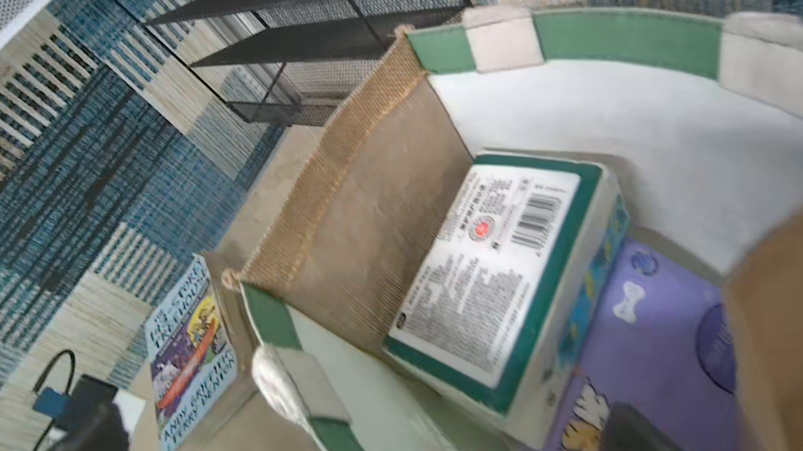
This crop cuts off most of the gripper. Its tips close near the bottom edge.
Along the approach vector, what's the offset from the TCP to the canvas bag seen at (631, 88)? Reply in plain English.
6.6 in along the approach axis.
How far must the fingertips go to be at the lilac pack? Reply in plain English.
It's 9.6 in.
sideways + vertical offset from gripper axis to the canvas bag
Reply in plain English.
5.1 in right and 0.4 in up in the gripper's own frame.
